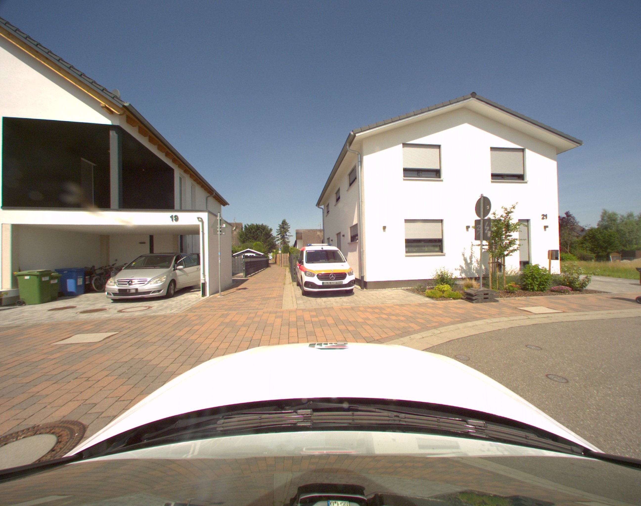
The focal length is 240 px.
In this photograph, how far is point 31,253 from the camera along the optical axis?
8.31m

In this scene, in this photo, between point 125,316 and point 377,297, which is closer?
point 125,316

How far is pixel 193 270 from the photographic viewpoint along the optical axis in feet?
30.8

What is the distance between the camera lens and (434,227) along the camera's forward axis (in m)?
9.81

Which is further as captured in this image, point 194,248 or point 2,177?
point 194,248

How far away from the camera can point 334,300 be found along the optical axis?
7.36 meters

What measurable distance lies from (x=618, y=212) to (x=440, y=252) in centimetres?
7177

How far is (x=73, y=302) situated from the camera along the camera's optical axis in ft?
25.8

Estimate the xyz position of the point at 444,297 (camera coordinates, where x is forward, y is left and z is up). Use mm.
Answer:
(7411, -3675, -1388)

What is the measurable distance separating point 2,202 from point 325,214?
635 inches

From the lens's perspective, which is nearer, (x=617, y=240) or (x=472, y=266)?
(x=472, y=266)

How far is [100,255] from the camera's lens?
11518 mm

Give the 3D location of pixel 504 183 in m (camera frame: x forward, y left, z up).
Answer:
(10.15, -7.60, 2.83)

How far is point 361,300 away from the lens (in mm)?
7056

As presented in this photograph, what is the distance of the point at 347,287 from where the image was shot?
7.77 meters

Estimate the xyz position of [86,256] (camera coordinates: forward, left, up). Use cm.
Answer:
(1071, 1064, -22)

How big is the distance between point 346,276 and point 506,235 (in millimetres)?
5803

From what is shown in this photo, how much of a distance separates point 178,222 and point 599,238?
6218 centimetres

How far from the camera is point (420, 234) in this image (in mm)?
9730

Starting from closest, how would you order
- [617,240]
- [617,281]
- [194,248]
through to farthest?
[617,281], [194,248], [617,240]

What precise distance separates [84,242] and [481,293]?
1556cm

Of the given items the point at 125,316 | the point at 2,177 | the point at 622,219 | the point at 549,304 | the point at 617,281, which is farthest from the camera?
the point at 622,219

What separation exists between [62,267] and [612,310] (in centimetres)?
1763
